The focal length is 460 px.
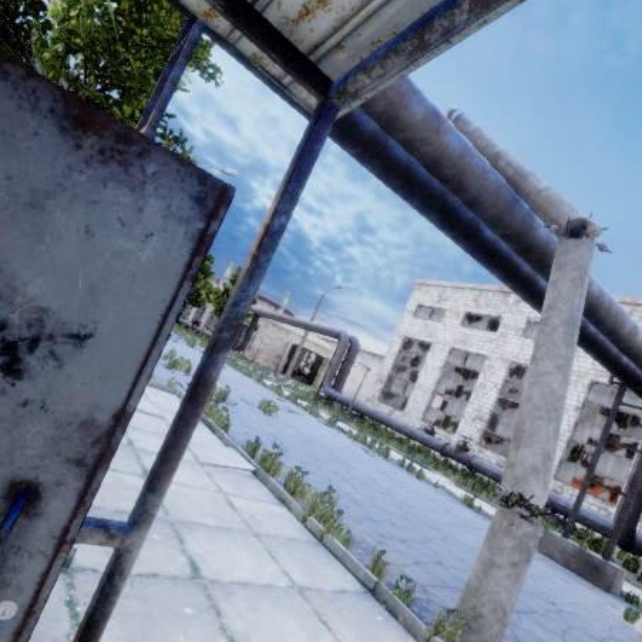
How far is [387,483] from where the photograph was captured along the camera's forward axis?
38.5 ft

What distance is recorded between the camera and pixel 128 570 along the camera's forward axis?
1.71 m

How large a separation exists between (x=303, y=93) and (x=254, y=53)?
25 centimetres

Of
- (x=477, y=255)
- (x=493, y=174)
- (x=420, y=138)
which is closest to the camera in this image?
(x=420, y=138)

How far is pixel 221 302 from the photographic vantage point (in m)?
44.5

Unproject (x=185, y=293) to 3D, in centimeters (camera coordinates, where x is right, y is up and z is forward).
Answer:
(-35, 7, 119)

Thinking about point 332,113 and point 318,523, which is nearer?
point 332,113

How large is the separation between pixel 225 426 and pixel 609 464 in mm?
37261

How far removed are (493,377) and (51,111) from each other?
27424 mm

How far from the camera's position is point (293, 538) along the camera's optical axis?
528 cm

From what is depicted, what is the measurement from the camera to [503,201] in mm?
6183

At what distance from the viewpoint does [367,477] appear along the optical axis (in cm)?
1132

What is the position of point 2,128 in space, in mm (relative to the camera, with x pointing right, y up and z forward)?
(-693, 414, 1031)

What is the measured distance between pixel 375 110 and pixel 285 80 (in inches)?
138

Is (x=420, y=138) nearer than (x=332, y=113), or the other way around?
(x=332, y=113)

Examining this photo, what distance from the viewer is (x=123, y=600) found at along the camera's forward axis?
9.77ft

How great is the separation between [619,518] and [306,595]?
9.79 m

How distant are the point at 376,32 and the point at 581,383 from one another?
80.2 ft

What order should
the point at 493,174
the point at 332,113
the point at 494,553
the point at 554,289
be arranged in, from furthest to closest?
the point at 493,174 > the point at 554,289 > the point at 494,553 > the point at 332,113

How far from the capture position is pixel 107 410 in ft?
3.73

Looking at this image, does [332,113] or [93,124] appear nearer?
[93,124]

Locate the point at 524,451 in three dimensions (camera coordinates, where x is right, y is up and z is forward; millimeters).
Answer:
(2055, -1331, 4484)

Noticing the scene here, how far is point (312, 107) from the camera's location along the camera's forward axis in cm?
211
